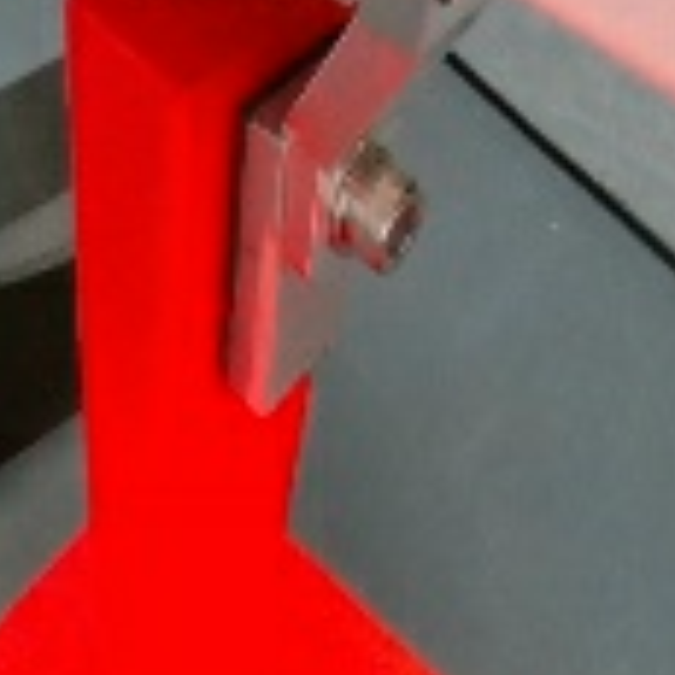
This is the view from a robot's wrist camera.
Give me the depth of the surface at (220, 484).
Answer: 0.169 m.
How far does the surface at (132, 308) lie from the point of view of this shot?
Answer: 0.140 m.
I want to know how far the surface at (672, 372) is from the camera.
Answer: 0.394 m.
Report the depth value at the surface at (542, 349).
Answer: 0.390 m.
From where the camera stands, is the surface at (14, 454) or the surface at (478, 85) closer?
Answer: The surface at (14, 454).
